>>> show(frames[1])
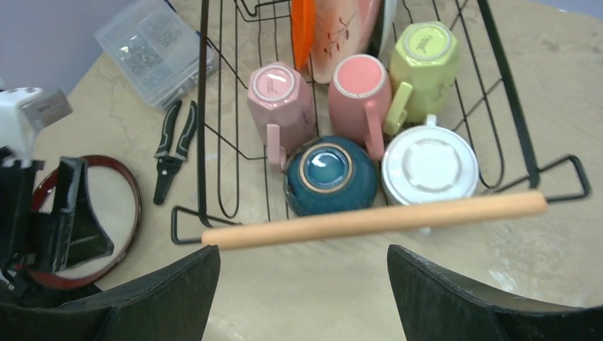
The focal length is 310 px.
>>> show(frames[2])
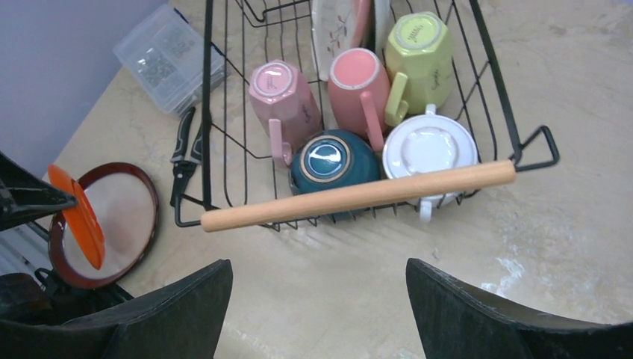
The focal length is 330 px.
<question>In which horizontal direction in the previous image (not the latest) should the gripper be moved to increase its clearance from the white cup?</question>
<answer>left</answer>
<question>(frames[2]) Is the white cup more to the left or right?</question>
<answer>right</answer>
